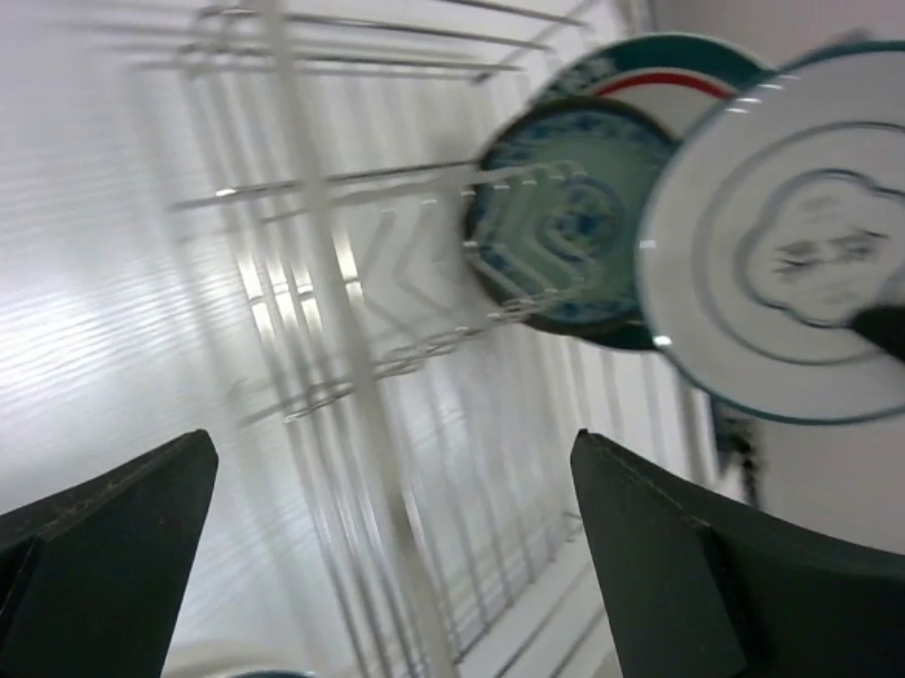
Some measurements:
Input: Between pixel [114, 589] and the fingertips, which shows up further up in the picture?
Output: The fingertips are further up in the picture.
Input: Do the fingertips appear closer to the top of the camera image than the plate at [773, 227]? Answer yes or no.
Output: No.
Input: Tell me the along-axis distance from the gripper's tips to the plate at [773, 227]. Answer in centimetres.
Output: Looks like 19.1 centimetres.
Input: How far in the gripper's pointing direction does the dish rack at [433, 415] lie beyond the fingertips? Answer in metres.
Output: Around 0.154 metres forward.
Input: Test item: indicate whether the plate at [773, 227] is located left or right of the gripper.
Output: Pretty sure it's right.
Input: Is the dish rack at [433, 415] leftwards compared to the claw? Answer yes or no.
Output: No.
